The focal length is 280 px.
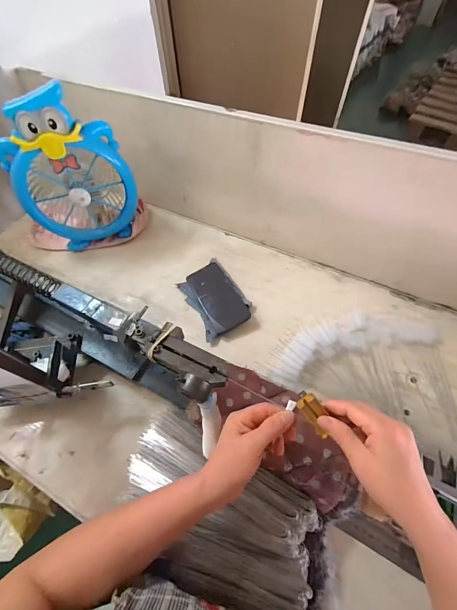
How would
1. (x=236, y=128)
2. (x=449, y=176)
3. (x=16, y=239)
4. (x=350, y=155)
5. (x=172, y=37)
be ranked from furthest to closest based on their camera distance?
(x=172, y=37)
(x=16, y=239)
(x=236, y=128)
(x=350, y=155)
(x=449, y=176)

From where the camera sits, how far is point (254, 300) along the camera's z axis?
59.2cm

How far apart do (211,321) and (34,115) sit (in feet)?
1.509

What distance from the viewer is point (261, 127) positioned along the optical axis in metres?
0.470

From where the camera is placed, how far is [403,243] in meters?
0.504

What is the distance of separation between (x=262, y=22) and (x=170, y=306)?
107.3 cm

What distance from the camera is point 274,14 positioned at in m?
0.929

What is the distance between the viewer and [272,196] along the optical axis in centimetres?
57.8

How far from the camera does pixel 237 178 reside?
1.902 feet

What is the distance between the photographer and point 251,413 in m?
0.331

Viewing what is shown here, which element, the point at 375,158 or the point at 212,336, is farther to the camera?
the point at 212,336

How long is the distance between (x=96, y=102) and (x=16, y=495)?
0.787m

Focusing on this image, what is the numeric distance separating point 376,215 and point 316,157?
0.143 meters

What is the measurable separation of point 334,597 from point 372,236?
21.41 inches

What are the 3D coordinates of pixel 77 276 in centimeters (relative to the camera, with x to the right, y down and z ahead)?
(-35.2, -6.7, 64.7)

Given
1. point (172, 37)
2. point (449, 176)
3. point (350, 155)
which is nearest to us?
point (449, 176)

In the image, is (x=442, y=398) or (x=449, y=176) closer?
(x=449, y=176)

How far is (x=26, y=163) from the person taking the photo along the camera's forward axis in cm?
52.0

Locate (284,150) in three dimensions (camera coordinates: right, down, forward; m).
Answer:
(0.099, -0.271, 0.488)

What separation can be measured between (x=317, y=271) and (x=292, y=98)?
2.901ft

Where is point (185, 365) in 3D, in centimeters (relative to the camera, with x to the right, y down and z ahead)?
(-5.5, 7.7, 35.6)

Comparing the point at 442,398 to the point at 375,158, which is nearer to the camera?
the point at 375,158

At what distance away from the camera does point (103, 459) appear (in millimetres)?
448
